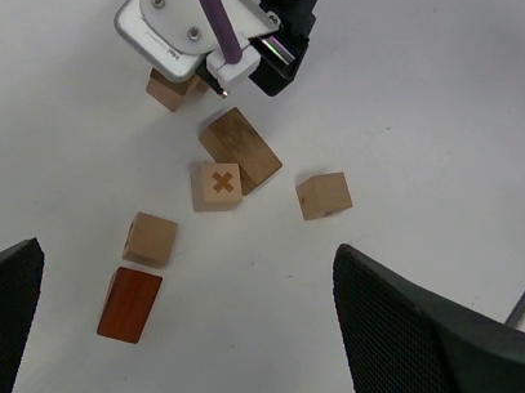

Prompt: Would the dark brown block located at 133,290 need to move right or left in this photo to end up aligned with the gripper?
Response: right

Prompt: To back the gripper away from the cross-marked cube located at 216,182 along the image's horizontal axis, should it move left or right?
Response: left

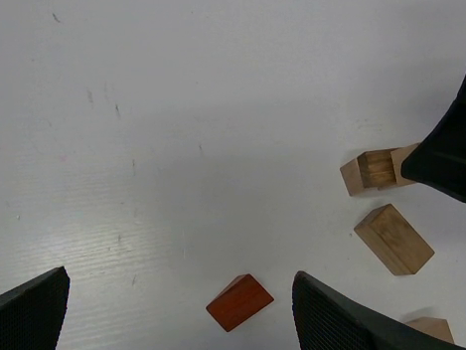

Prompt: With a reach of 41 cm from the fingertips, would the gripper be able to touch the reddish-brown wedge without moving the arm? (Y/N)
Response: Y.

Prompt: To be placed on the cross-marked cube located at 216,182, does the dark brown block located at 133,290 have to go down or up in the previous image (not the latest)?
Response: up

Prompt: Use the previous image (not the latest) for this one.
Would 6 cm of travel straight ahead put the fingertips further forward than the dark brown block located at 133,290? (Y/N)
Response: N.

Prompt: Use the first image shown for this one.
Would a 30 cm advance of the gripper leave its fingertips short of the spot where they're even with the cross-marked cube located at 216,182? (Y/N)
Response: N.

